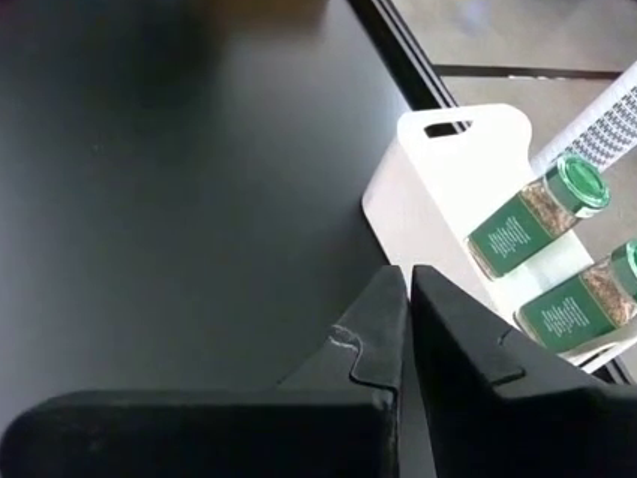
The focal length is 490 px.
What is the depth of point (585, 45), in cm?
294.7
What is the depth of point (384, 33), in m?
0.513
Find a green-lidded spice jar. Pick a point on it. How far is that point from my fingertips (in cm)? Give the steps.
Where the fingertips would meet: at (416, 291), depth ~ 10.9 cm
Green-lidded spice jar: at (567, 195), depth ~ 31.6 cm
Forward = object depth - fingertip depth = 31.6 - 10.9 = 20.7 cm
Right of the fingertips ~ 11.8 cm
Down from the fingertips ~ -2.7 cm
Straight-line distance = sqrt(forward**2 + right**2 + down**2) = sqrt(20.7**2 + 11.8**2 + (-2.7)**2) = 24.0 cm
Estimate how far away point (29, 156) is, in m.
0.293
